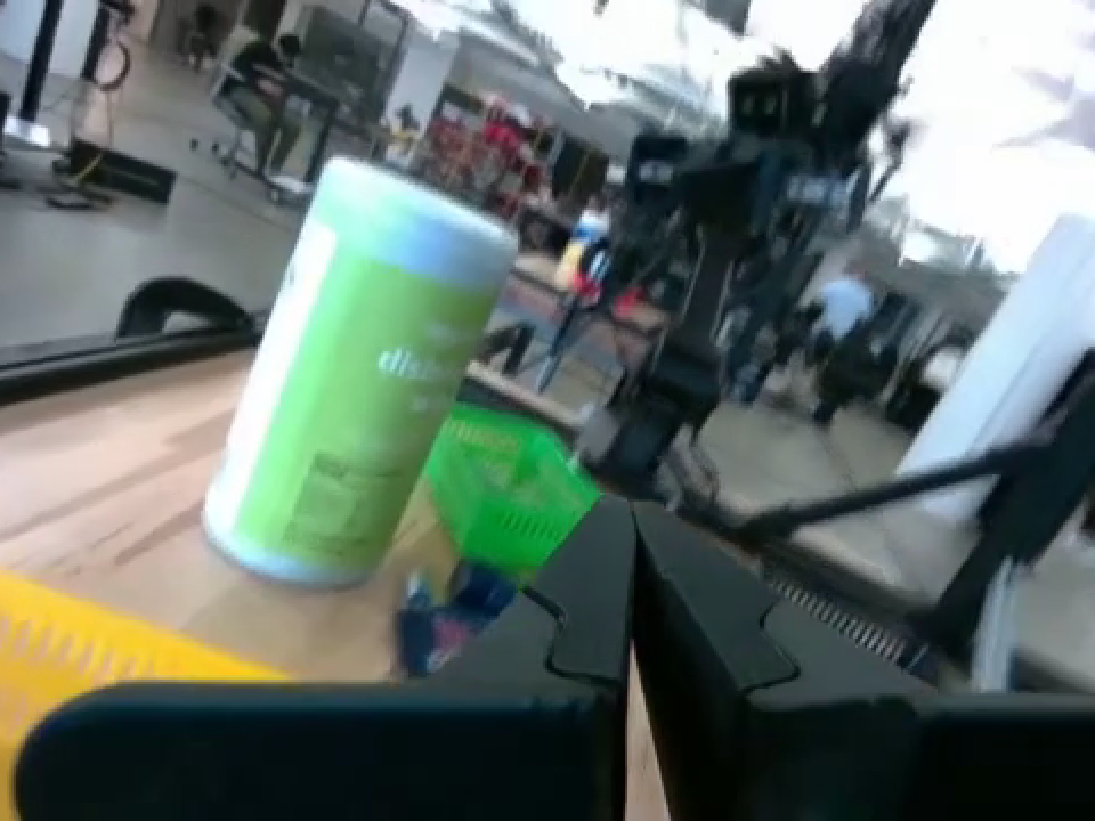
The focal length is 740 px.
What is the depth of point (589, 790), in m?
0.04
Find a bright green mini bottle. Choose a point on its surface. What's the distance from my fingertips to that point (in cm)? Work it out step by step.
Where the fingertips would meet: at (627, 547), depth: about 11.0 cm
Bright green mini bottle: at (400, 270), depth: about 34.8 cm
Ahead = object depth - fingertip depth = 34.8 - 11.0 = 23.8 cm
Right of the fingertips: about -8.5 cm
Down from the fingertips: about -8.9 cm
Distance = sqrt(ahead^2 + right^2 + down^2) = sqrt(23.8^2 + (-8.5)^2 + (-8.9)^2) = 26.8 cm
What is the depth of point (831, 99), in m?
0.55
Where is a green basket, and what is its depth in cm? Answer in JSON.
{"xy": [512, 525], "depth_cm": 50.8}
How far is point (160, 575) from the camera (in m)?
0.37
